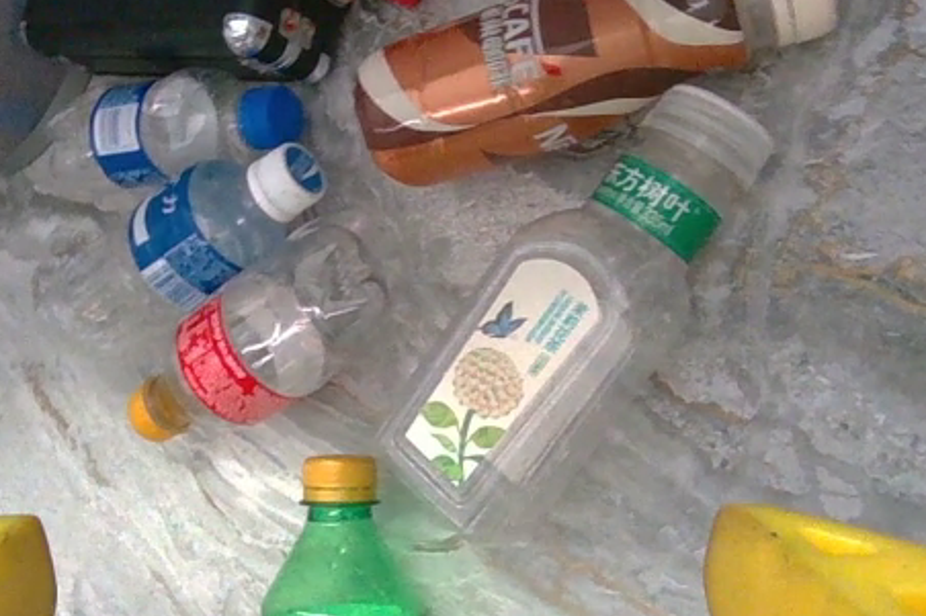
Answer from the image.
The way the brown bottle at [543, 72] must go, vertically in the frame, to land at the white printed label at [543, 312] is down.
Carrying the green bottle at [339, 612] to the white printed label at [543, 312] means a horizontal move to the right in the frame.
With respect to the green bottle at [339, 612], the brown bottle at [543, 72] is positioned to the right in the frame.
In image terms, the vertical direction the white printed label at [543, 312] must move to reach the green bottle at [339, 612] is down.
